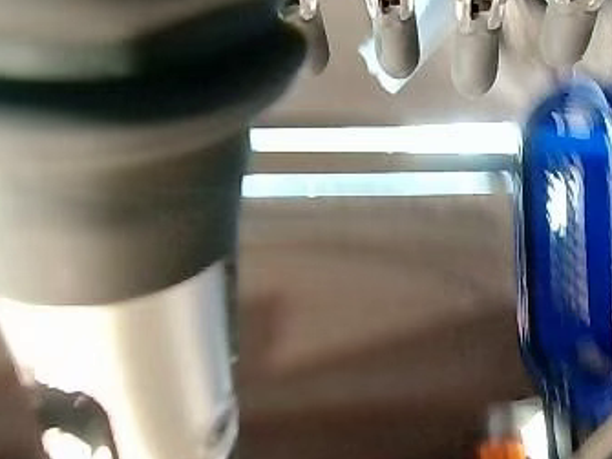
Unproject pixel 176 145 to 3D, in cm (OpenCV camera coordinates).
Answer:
(-1.2, -0.8, 5.8)

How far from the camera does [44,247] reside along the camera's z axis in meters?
0.061

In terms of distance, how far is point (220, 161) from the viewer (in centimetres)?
6.3

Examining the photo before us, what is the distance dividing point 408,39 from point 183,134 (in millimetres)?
142

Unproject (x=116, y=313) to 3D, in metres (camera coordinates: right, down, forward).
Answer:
(-0.020, 0.009, 0.066)

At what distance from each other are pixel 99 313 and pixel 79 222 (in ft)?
0.037

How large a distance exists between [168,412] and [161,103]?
39mm

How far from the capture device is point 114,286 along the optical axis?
0.064 meters

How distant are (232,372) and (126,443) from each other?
0.015m

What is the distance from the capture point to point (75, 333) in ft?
0.221

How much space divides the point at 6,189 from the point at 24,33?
0.047 feet

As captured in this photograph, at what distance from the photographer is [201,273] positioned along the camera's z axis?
2.72 inches

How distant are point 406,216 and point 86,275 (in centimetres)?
83.3

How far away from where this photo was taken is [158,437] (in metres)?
0.077

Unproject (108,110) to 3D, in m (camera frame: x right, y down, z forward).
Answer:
(-0.017, -0.011, 0.055)

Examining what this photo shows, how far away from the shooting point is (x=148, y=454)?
7.8 cm

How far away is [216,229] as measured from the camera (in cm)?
6.8

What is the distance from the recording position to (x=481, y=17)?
0.155m
